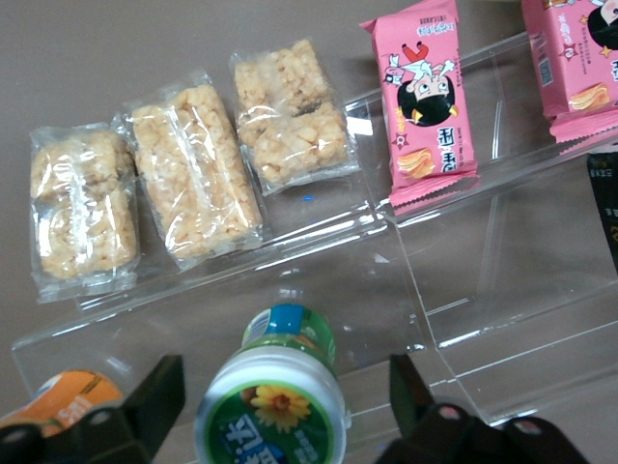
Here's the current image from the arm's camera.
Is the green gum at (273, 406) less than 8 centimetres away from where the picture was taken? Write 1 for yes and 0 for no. 0
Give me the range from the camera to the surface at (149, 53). 28.8 centimetres.
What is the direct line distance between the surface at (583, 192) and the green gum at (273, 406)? 28.8 centimetres.
